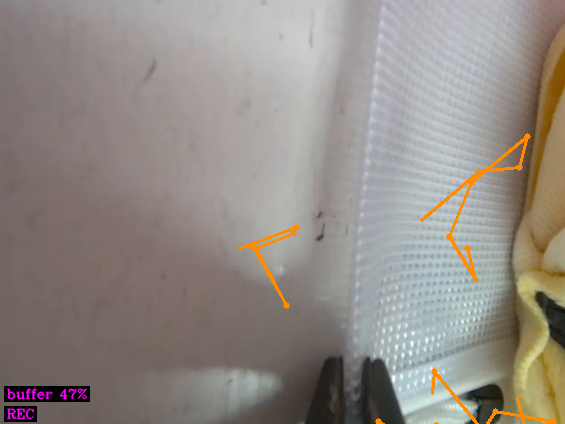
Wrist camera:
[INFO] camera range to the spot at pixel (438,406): 5 inches.
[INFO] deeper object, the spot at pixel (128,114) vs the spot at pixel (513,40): The spot at pixel (513,40).
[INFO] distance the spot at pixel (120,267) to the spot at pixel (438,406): 4 inches.
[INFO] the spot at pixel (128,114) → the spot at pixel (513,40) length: 4 inches.
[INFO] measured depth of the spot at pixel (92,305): 3 inches.
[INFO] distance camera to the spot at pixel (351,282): 4 inches.
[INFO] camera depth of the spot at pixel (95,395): 3 inches.
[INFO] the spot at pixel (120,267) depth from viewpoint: 3 inches.
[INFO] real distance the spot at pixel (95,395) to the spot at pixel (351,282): 2 inches.
